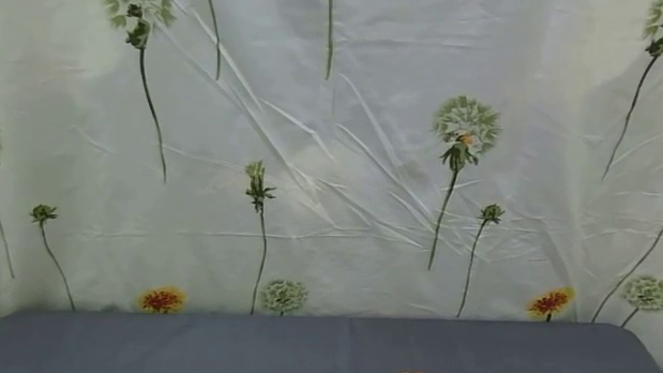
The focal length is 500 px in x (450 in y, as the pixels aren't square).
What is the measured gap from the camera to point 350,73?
625 mm

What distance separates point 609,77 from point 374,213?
34.8cm

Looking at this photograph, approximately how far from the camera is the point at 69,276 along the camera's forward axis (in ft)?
2.459

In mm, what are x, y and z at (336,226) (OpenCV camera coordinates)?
(7, 64, 721)

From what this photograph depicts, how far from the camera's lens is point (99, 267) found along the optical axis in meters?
0.745

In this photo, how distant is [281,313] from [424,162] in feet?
1.163

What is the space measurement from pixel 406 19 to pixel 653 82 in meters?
0.331

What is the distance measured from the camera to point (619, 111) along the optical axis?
0.674m

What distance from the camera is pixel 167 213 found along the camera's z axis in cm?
70.8

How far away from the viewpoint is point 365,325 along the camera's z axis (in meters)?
0.733

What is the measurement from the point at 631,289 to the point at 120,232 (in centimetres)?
80.5

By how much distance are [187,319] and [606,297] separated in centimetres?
70.4

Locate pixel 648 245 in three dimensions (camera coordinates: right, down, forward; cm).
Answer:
(48.9, 10.1, 75.3)

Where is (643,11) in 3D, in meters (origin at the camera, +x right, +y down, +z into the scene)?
(0.358, -0.219, 0.607)

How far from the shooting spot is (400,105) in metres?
0.642

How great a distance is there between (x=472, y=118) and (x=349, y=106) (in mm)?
153

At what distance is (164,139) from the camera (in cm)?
66.0

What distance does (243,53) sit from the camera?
2.012ft

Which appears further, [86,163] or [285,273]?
[285,273]
